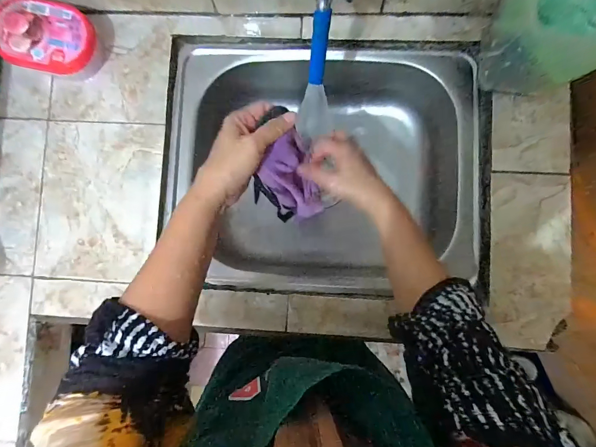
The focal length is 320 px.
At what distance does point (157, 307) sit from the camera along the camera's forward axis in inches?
11.75

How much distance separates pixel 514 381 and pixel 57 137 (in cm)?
68.7

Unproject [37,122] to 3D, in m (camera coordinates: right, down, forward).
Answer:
(-0.418, -0.163, 0.519)

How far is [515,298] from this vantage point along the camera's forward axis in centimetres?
45.5

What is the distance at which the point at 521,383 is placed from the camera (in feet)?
0.963

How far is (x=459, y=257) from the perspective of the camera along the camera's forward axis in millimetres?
492

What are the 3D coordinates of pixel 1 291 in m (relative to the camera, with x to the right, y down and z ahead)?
(-0.462, 0.107, 0.503)

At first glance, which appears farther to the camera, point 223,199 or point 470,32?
point 470,32

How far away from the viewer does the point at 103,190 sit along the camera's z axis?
510 mm

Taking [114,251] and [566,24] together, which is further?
[114,251]

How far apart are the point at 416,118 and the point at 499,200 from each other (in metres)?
0.212

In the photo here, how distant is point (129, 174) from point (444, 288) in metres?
0.473

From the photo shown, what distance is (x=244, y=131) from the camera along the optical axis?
0.343 metres

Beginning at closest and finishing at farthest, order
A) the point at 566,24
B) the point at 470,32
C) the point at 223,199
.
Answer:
the point at 223,199
the point at 566,24
the point at 470,32

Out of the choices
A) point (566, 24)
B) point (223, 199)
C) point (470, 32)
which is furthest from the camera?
point (470, 32)

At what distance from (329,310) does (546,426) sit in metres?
0.267

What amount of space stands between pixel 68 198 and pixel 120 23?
0.293 m

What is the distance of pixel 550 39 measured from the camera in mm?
405

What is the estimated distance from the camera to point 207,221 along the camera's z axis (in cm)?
33.0

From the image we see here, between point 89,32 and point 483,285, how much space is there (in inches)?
26.97

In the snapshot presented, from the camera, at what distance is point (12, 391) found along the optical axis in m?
0.496

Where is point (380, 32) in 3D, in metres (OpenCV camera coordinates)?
(0.130, -0.299, 0.505)

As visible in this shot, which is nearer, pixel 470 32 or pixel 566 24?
pixel 566 24
